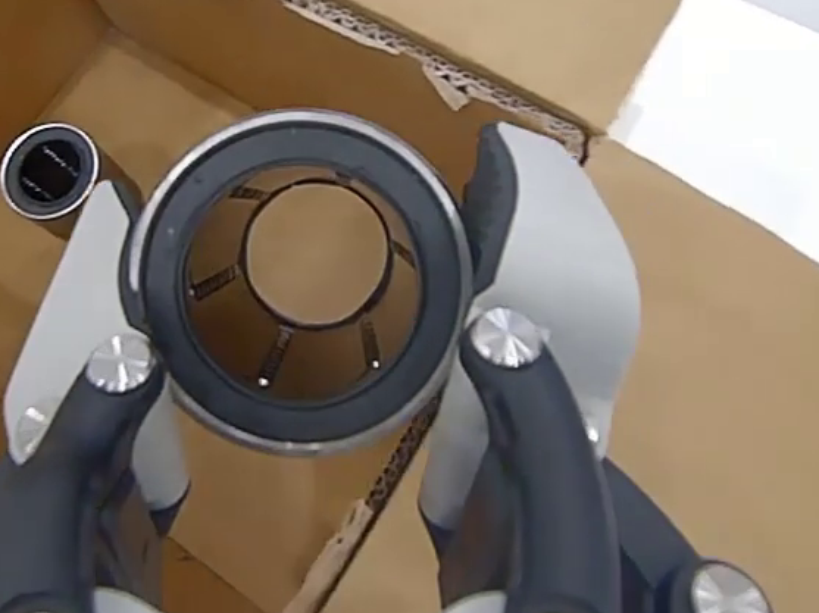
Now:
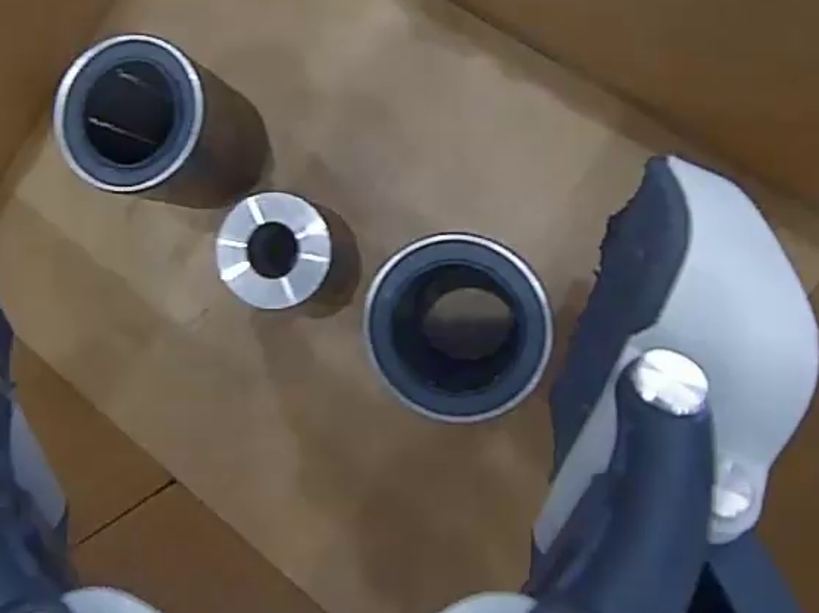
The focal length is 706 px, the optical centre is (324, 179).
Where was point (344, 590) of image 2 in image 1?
[184, 518]
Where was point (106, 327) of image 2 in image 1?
[15, 339]
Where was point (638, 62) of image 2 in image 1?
hidden
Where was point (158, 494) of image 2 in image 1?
hidden
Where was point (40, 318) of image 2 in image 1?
out of view
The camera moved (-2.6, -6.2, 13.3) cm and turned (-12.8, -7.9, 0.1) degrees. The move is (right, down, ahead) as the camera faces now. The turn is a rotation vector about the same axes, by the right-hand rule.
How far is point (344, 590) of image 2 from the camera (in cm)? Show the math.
Match in image 1: (184, 518)
Lens distortion: too large to triangulate
Depth by eye ~ 25.3 cm
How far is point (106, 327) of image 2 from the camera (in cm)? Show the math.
Match in image 1: (15, 339)
Lens distortion: small
Corrected for the turn = (15, 339) rotated by (12.8, 7.9, -0.1) degrees = (131, 175)
Parallax in y = 175 - 327 = -152 px
Pixels from centre = 175 - 179 = -4 px
Depth = (focal length * move down - pixels from centre * move ahead) / parallax = (706 * (-6.2) - (-4) * 13.3) / (-152) = (-4377.2 - (-53.2)) / (-152) = -4324 / (-152) = 28.4 cm
